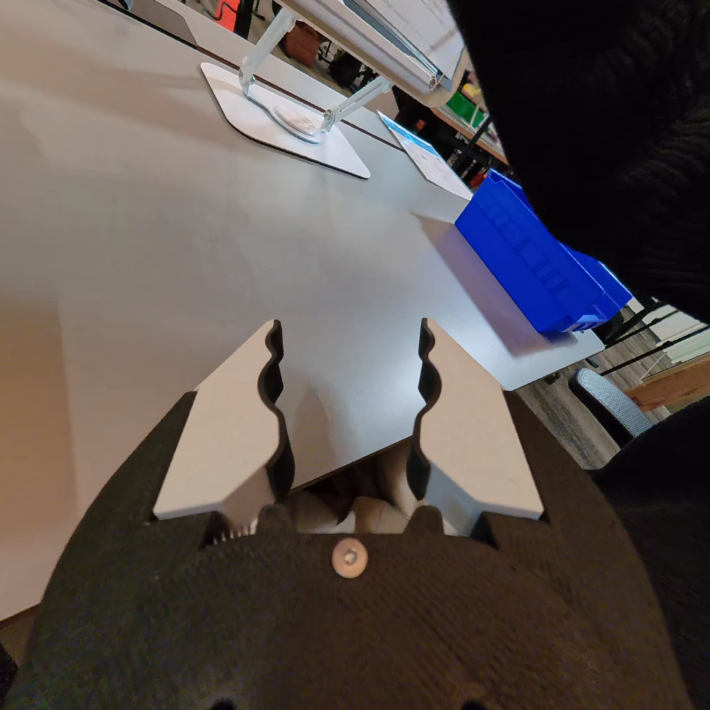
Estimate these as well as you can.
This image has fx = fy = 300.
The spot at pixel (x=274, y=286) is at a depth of 24 cm.
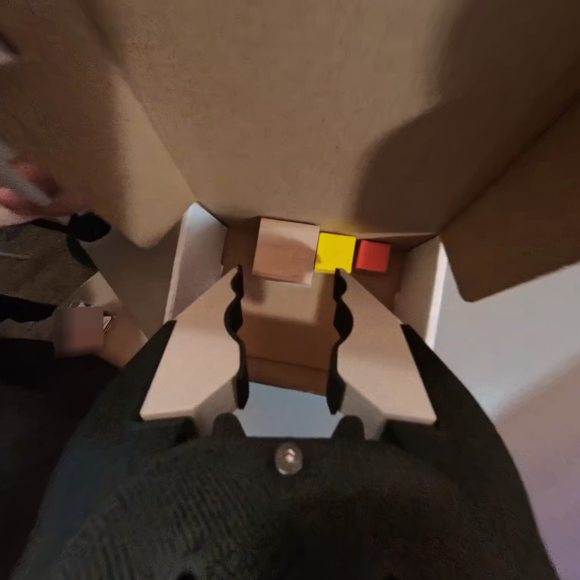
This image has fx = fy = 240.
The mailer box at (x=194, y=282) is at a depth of 17 cm.
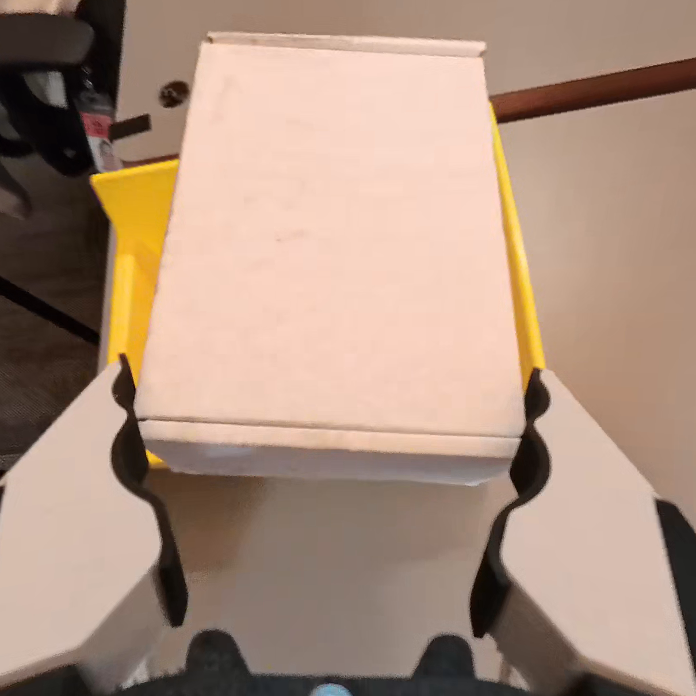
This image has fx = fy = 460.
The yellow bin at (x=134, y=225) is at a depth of 38 cm.
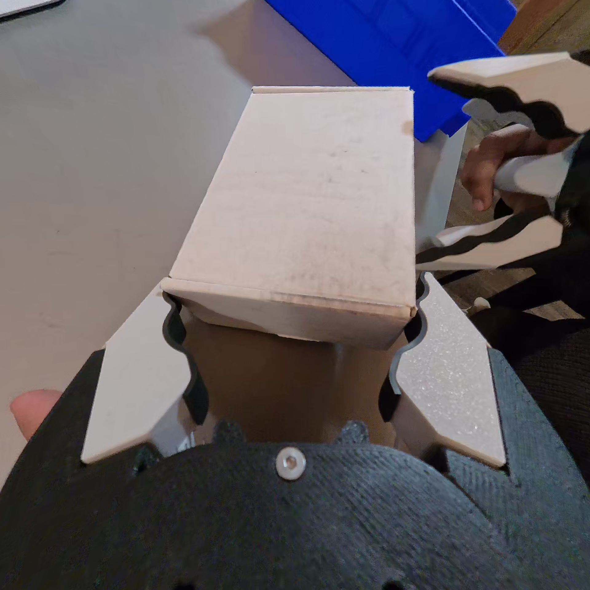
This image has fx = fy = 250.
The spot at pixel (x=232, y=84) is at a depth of 23 cm.
